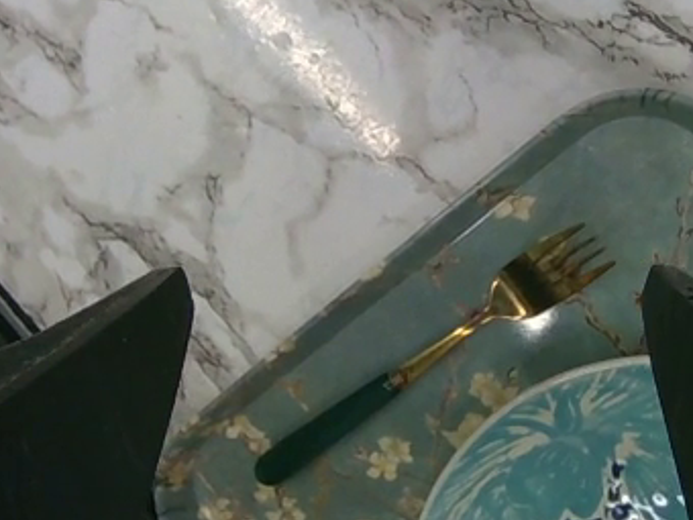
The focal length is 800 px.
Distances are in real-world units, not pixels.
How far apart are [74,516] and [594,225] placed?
0.763 ft

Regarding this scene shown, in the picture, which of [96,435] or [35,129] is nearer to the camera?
[96,435]

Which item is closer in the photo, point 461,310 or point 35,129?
point 461,310

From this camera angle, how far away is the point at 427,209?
329mm

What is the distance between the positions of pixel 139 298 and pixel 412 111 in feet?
0.682

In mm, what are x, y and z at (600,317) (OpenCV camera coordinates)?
(99, 22, 307)

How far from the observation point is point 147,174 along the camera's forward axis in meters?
0.375

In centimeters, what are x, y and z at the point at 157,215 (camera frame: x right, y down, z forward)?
(-8.5, -2.1, 37.8)

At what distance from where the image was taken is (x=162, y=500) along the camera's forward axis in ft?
1.294

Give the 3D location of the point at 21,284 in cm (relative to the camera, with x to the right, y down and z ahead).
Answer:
(-15.8, 1.1, 41.6)

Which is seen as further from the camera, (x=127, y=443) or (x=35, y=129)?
(x=35, y=129)

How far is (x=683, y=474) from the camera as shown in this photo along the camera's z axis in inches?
4.93

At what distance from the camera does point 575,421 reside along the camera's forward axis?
29.9 centimetres

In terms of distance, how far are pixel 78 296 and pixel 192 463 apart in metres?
0.097

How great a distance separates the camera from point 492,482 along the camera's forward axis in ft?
1.041

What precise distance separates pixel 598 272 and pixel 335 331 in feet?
0.387

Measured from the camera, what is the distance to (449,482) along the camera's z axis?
0.316m

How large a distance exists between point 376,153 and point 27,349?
23.3 cm

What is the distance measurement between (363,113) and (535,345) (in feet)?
0.386

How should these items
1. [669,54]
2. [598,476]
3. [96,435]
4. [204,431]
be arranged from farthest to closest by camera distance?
[204,431] > [598,476] > [669,54] > [96,435]

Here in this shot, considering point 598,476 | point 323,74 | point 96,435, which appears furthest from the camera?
point 323,74

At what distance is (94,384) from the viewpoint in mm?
117

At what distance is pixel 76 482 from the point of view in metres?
0.113
